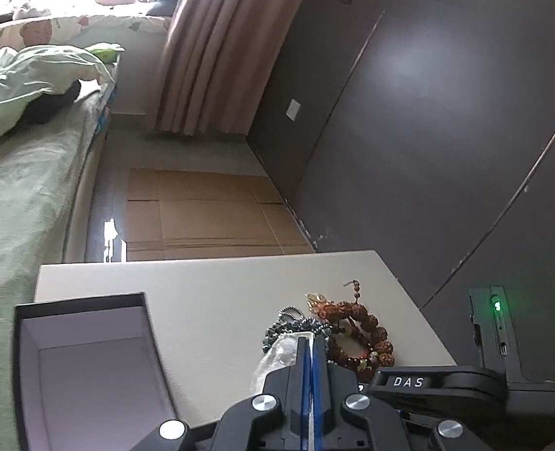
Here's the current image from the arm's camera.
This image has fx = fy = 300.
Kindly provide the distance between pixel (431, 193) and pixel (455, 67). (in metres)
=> 0.370 m
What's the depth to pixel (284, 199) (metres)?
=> 1.374 m
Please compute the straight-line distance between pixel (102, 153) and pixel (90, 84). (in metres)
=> 0.657 m
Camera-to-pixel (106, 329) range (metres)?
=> 0.191 m
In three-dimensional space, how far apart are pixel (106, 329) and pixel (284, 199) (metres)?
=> 1.210 m
